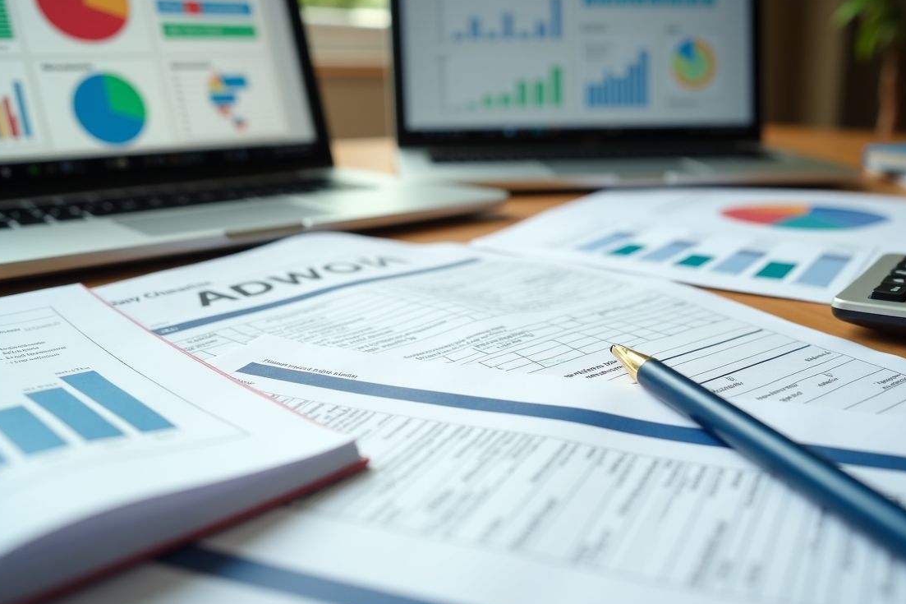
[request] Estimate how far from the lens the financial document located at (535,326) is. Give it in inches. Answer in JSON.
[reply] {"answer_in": 11.6}
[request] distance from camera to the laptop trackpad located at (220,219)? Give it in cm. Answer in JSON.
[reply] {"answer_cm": 38.1}
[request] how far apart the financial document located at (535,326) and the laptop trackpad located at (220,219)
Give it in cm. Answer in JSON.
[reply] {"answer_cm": 15.9}
